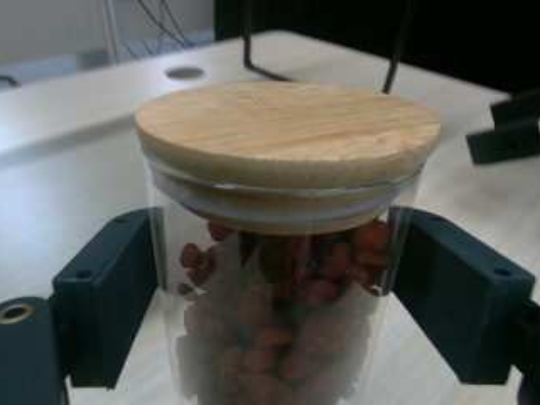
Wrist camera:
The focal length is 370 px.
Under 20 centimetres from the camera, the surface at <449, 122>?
No.
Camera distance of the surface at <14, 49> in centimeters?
112.9 centimetres.
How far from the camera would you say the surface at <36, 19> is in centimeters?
112.6 centimetres.
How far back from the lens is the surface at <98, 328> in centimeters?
6.6 centimetres.
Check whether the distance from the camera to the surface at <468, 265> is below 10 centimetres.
Yes.
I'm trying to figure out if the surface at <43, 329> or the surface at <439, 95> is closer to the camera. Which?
The surface at <43, 329>.
